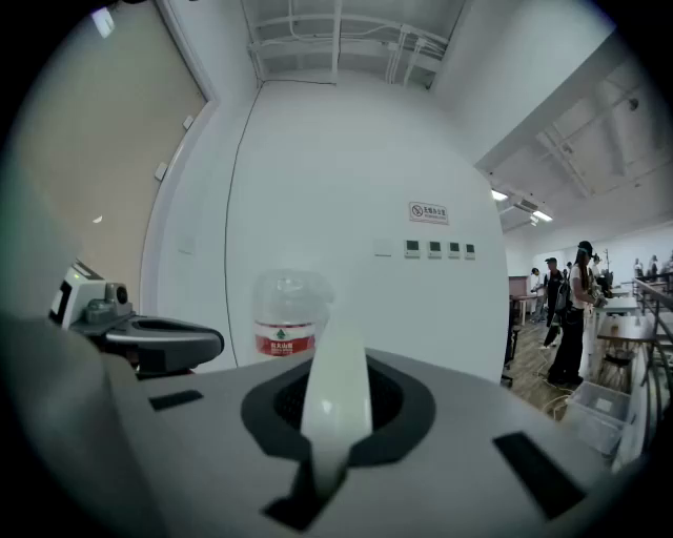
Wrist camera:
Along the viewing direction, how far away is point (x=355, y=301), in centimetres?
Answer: 70.6 centimetres
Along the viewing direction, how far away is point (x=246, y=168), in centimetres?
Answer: 75.2 centimetres
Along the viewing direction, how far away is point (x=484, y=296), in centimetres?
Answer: 75.1 centimetres
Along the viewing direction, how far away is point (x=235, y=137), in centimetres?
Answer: 77.7 centimetres
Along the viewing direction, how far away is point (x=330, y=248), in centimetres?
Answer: 72.8 centimetres
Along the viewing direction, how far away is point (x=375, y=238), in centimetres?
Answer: 74.8 centimetres
